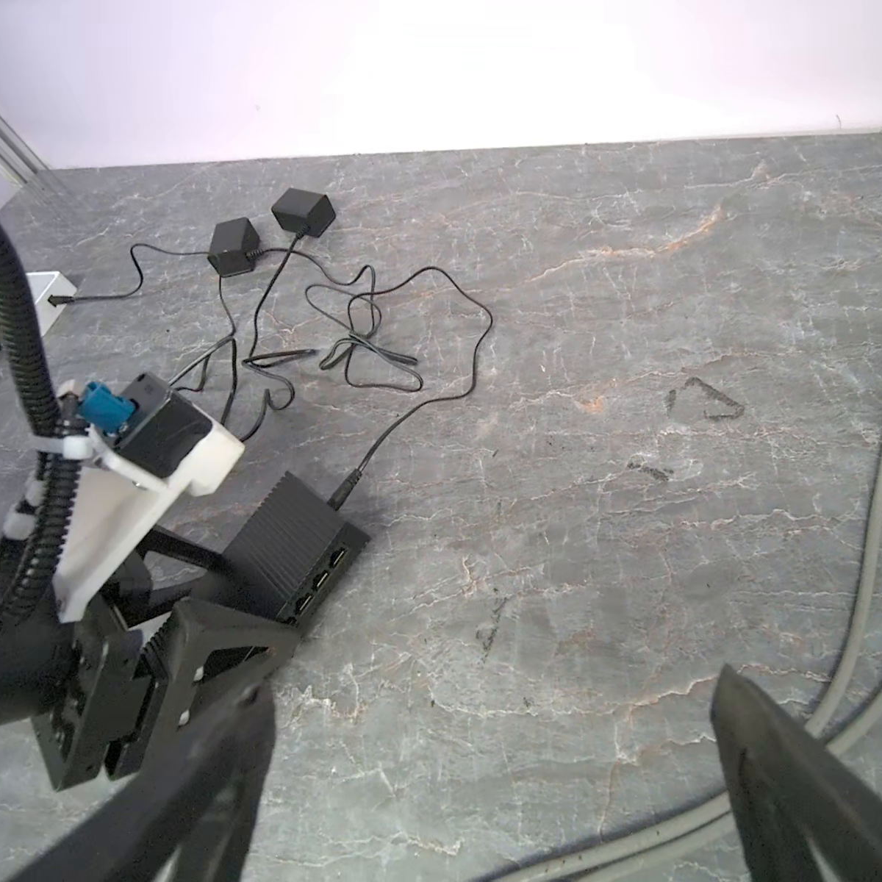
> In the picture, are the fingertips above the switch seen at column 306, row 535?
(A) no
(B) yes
(A) no
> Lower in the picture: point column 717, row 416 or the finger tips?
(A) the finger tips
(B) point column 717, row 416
(A) the finger tips
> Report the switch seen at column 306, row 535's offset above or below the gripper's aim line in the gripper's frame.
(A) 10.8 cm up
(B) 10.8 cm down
(B) 10.8 cm down
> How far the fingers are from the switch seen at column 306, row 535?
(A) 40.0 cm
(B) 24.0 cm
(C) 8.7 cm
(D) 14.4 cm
(B) 24.0 cm
